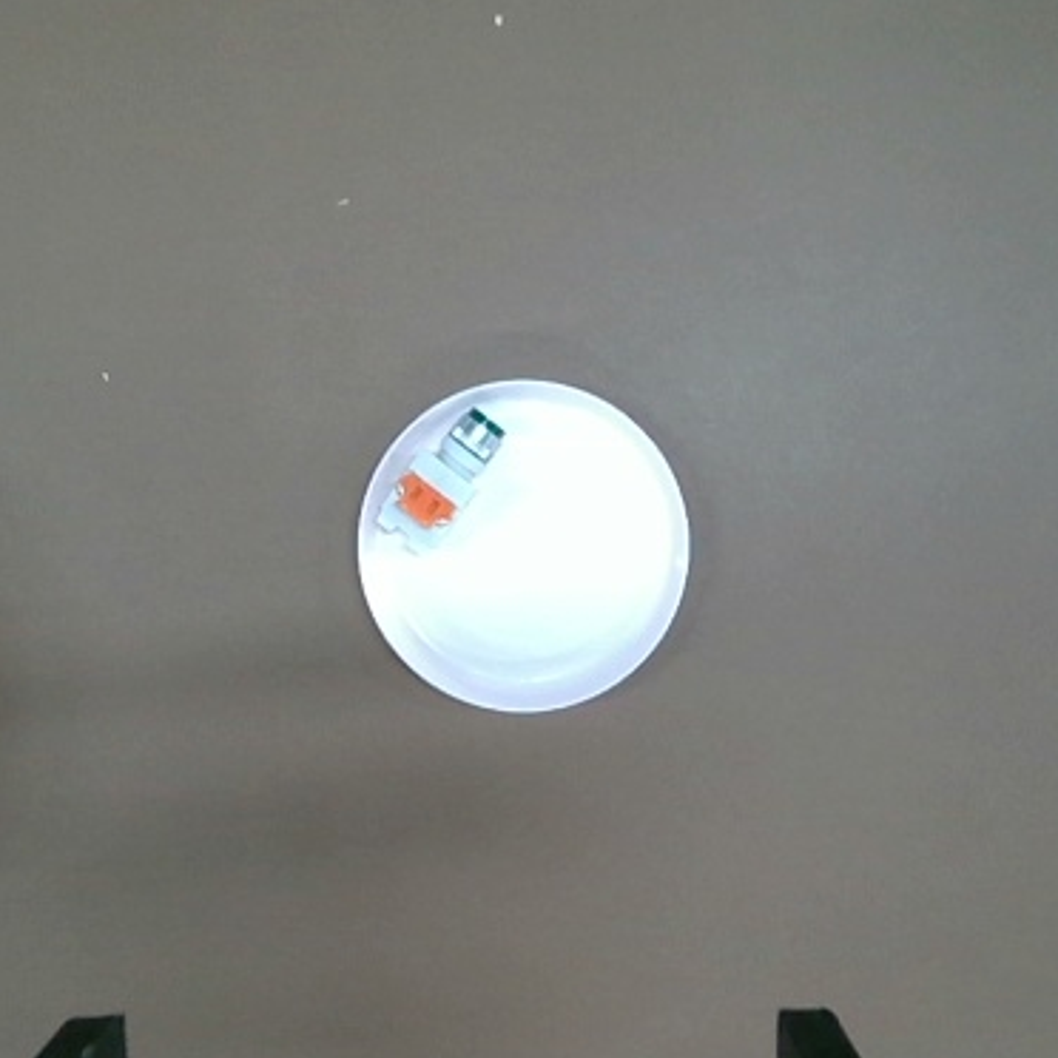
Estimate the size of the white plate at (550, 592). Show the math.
Physical size ≈ 18.2 cm
Edge pixels: (523, 382), (523, 709)
Size in the image = 709 - 382 = 327 px
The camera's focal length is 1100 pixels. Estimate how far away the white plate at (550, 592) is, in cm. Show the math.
Depth = focal length · physical size / size in the image = 1100 · 18.2 / 327 = 61.2 cm
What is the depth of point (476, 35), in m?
0.593
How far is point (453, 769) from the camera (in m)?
0.644
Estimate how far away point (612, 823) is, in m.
0.644
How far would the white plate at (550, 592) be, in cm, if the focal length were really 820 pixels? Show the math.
Depth = focal length · physical size / size in the image = 820 · 18.2 / 327 = 45.6 cm
